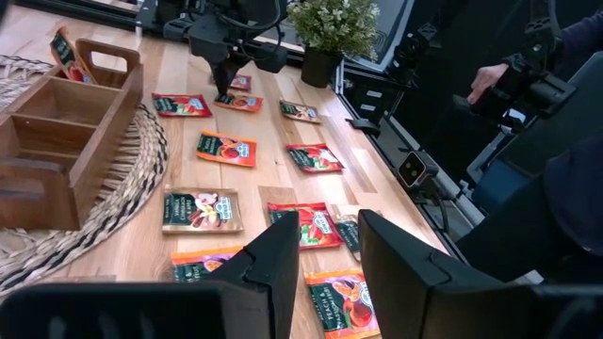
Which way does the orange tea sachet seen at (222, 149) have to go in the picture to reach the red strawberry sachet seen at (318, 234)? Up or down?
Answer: down
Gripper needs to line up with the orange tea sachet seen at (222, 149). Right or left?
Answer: left
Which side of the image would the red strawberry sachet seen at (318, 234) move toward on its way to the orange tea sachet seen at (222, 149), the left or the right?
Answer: left
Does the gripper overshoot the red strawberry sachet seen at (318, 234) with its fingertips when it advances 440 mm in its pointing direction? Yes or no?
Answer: Yes.
